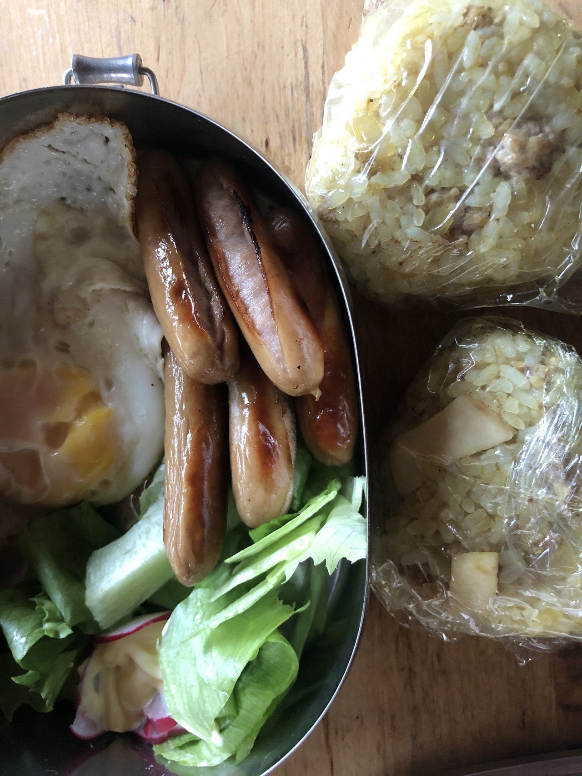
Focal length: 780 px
Q: What's the z-distance of the green lettuce leaf at (248, 620) from the camera? Give it in m. Tell me briefly.
A: Approximately 0.221 meters.
Q: I want the one farther from the camera, the surface at (303, 18) or the metal latch clasp. Answer in a sentence.
A: That's the surface at (303, 18).
Q: Is the surface at (81, 268) less than 0.2 meters out from the lens?
A: no
Q: How much distance separates the camera from the celery stick? Give it in m. Answer in a sentence.
A: The depth is 0.238 meters.
Q: am i right that the radish slice at (125, 684) is further from camera than the surface at (278, 314)
A: yes
Q: Estimate the distance that separates the green lettuce leaf at (248, 620) and the celery stick at (127, 569). Give it in m. Tell me briefly.
A: Estimated: 0.043 meters.
Q: Find the depth of the grilled sausage at (338, 368). Give it in m. Answer in a sentence.
A: The camera is 0.214 meters from the grilled sausage at (338, 368).
